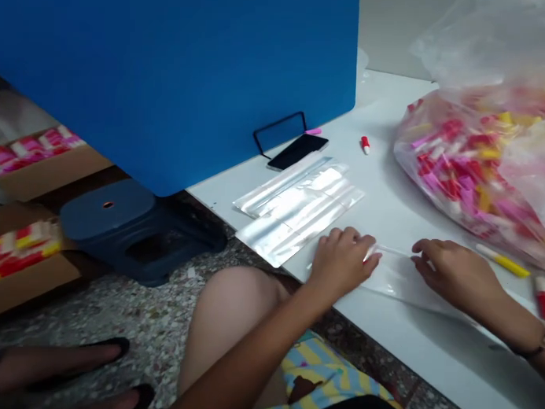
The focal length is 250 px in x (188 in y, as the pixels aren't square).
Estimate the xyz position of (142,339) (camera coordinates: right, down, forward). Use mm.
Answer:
(-448, 635, 1058)

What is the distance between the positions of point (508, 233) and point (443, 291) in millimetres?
161

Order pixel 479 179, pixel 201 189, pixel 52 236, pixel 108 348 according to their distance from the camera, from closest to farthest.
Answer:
1. pixel 479 179
2. pixel 201 189
3. pixel 108 348
4. pixel 52 236

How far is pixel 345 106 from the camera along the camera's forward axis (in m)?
0.63

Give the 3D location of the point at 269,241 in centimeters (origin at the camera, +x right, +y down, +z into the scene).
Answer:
(-0.1, 7.7, 41.8)

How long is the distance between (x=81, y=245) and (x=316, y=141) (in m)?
0.86

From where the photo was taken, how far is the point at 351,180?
19.31 inches

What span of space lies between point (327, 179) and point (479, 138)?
0.26 meters

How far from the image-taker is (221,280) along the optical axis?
0.40m

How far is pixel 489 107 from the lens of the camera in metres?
0.35

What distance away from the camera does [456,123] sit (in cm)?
34.6

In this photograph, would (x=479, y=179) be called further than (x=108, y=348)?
No

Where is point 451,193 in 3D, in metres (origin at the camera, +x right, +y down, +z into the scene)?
(0.278, -0.022, 0.338)

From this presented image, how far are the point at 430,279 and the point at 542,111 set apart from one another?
14.45 inches

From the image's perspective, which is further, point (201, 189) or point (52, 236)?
point (52, 236)

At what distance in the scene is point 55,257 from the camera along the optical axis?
1061 millimetres

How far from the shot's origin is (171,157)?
1.829 feet

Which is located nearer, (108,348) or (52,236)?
(108,348)

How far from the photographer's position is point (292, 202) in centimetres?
44.0

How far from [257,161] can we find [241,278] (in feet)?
1.10

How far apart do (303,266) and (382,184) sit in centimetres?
26.0

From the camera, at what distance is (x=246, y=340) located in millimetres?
303

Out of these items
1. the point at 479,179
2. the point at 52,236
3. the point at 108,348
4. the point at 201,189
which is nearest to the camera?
the point at 479,179
